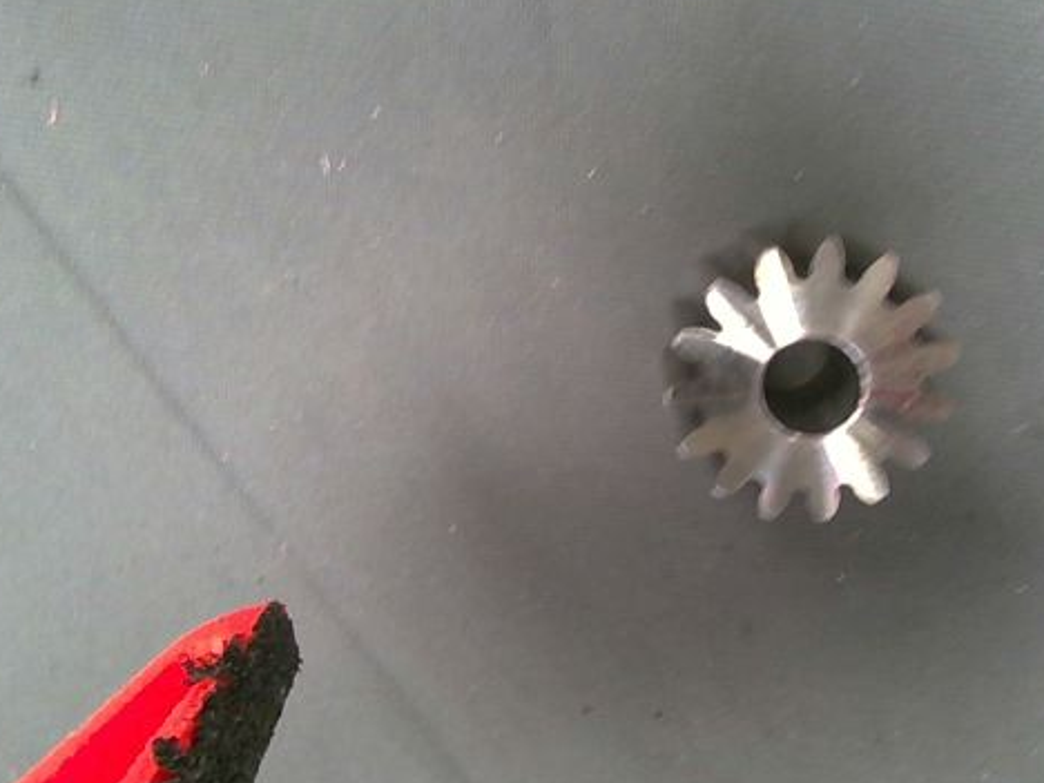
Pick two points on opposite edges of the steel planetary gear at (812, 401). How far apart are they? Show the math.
Physical size ≈ 4.4 cm
Edges: (808, 511), (819, 248)
Apparent size = sqrt((819 - 808)^2 + (511 - 248)^2) = 263 px
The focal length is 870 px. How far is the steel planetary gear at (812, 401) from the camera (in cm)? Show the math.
Distance from the camera = focal length * physical size / apparent size = 870 * 4.4 / 263 = 14.6 cm
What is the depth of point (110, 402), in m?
0.148
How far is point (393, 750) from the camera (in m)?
0.172
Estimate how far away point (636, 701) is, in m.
0.168
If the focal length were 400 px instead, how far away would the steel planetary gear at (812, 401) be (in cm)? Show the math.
Distance from the camera = focal length * physical size / apparent size = 400 * 4.4 / 263 = 6.7 cm
